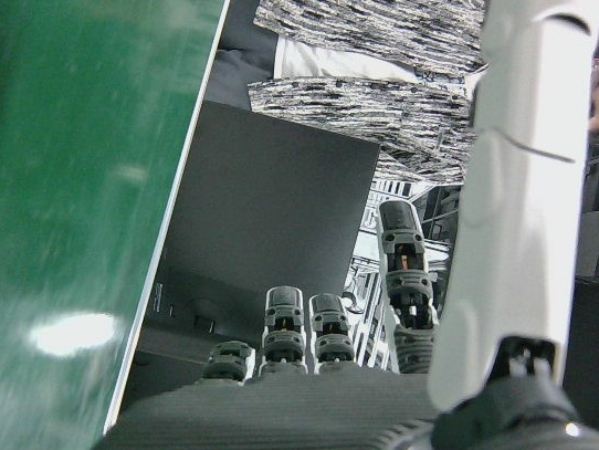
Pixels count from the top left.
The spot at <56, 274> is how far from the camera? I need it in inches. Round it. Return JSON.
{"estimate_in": 6}
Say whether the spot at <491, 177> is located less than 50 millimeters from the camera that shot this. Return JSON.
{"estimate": false}
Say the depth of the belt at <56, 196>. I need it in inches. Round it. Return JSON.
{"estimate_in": 6}
